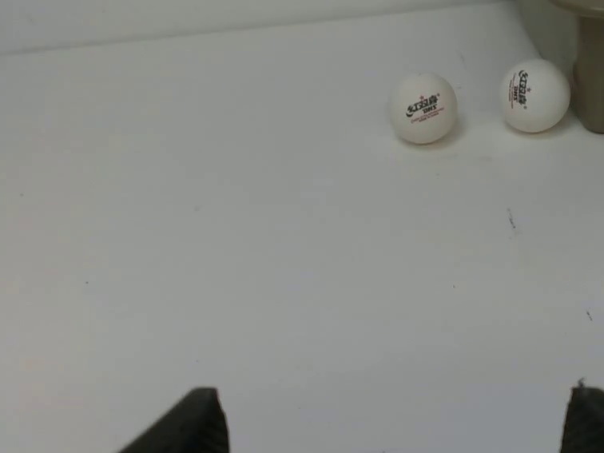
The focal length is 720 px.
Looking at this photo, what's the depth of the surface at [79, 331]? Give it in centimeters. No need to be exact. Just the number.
34

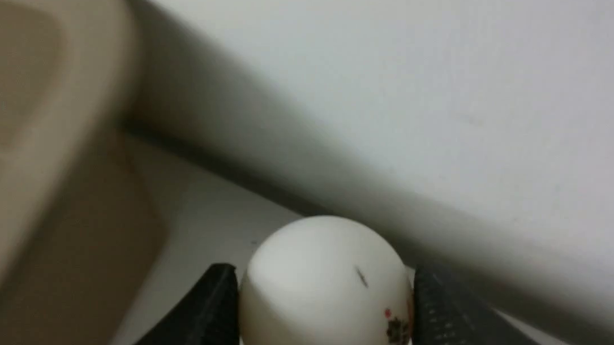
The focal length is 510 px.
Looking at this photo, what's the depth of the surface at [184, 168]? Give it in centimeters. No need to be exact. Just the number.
21

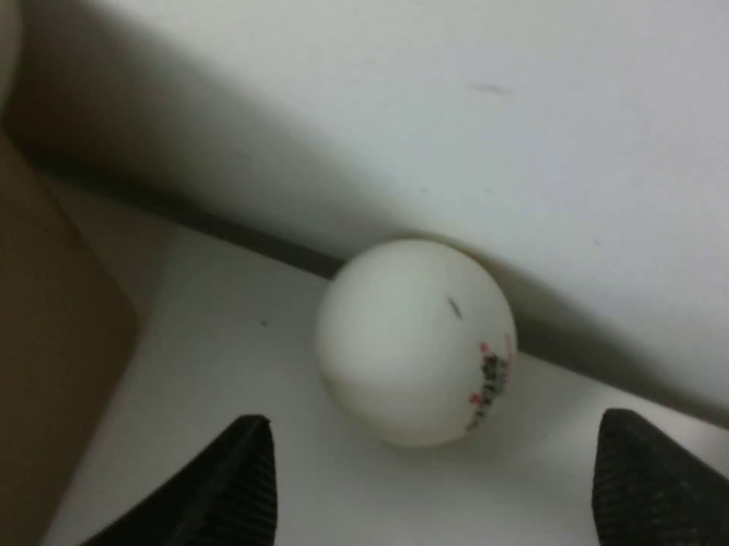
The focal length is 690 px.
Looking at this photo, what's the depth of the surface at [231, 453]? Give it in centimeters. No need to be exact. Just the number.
10

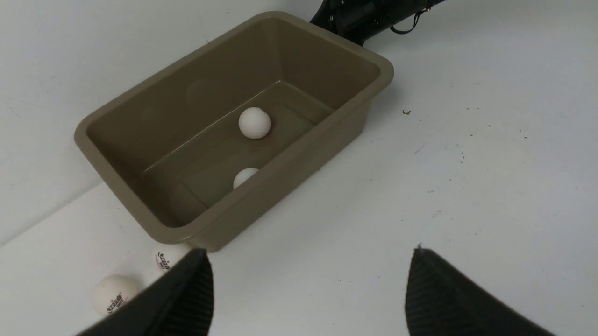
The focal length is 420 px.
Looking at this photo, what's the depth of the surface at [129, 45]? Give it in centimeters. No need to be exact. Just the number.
48

